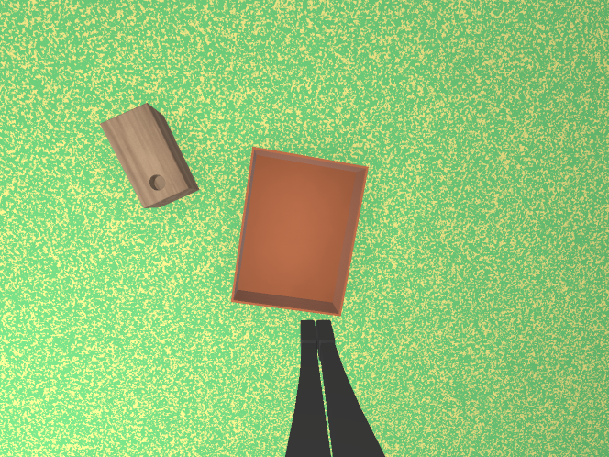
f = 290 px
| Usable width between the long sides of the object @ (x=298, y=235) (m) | 0.082 |
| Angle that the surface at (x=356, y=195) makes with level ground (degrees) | 89 |
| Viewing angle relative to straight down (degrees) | 8 |
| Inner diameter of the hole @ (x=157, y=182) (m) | 0.011 |
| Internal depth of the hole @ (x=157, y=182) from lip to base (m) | 0.008 |
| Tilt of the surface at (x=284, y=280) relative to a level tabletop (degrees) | 0 |
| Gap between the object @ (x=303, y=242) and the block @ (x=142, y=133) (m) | 0.040 |
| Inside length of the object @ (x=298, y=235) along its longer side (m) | 0.112 |
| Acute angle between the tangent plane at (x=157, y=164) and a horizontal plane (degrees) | 0 |
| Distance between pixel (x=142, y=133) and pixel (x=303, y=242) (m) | 0.142 |
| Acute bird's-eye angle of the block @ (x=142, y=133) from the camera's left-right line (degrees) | 66 |
